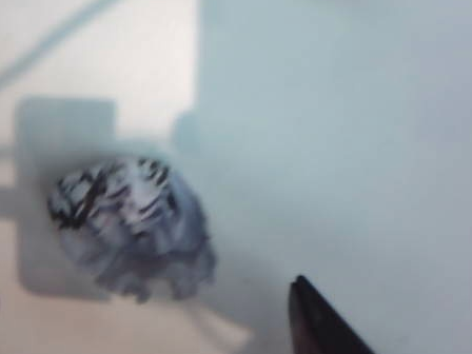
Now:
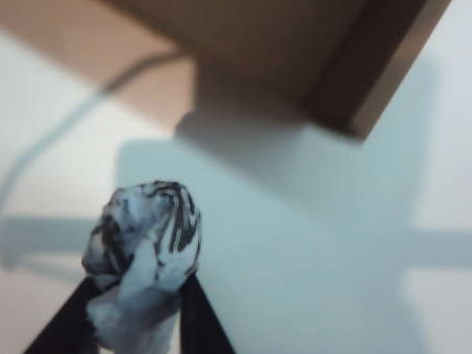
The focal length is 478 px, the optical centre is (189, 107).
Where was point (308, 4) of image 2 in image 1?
out of view
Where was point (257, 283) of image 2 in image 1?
[255, 117]
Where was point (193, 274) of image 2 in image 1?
on the gripper
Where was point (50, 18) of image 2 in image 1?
out of view
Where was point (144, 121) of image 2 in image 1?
out of view
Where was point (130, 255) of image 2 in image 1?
moved
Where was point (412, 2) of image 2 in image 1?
out of view
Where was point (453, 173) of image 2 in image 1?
out of view
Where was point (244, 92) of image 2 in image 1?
out of view
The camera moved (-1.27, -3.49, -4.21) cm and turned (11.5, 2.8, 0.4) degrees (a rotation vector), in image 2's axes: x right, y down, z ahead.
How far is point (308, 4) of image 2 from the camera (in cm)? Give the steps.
In image 1: out of view, so can't triangulate
Estimated depth ~ 17.0 cm
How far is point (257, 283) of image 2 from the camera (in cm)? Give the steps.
In image 1: (255, 117)
Lens distortion: small
With the camera's turn undone = (255, 117) rotated by (-11.5, -2.8, -0.4) degrees = (233, 214)
Disparity in y = 214 - 283 = -69 px
Pixels from centre = 214 - 107 = 107 px
Depth = (focal length * move down - pixels from centre * move ahead) / disparity = (478 * (-3.49) - 107 * (-4.21)) / (-69) = (-1668.22 - (-450.47)) / (-69) = -1217.75 / (-69) = 17.6 cm
